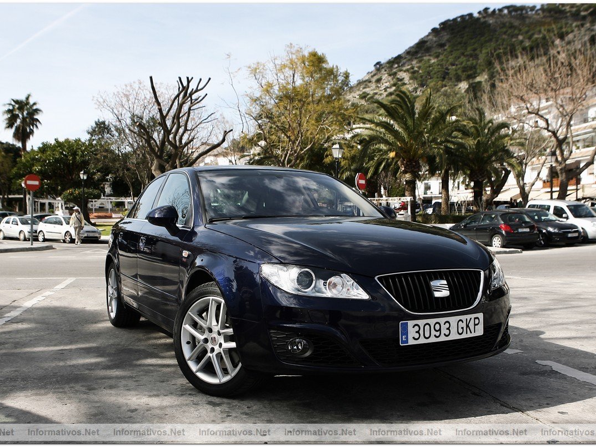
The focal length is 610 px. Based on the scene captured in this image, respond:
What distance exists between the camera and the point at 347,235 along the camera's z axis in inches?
155

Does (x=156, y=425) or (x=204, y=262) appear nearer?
(x=156, y=425)

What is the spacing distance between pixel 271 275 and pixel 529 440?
162 cm

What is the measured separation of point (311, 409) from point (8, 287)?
316 inches

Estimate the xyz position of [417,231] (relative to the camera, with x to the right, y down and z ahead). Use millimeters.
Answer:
(839, 55, 4295)

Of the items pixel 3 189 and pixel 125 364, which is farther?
pixel 3 189

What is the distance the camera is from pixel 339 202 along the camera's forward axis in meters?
5.17

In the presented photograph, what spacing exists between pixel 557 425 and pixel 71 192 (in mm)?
55641

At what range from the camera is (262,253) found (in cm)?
364

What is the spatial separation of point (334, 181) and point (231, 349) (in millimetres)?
2256

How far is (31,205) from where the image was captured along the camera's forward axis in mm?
24533

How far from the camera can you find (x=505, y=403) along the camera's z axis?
377 cm

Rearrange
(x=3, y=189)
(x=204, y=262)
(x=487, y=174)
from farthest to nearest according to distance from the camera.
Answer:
(x=3, y=189) > (x=487, y=174) > (x=204, y=262)

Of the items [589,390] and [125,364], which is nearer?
[589,390]

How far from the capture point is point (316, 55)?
34990 mm

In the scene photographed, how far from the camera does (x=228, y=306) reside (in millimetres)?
3664

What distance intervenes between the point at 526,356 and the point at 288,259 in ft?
8.51

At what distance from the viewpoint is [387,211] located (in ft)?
17.9

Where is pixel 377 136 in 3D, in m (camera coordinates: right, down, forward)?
(3.96, -4.30, 30.25)

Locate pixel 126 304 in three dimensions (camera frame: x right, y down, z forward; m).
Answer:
(-1.70, 0.81, 6.02)

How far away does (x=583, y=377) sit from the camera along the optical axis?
4389 millimetres

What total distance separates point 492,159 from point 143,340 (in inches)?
1249

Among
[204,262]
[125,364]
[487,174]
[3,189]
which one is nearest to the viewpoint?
[204,262]
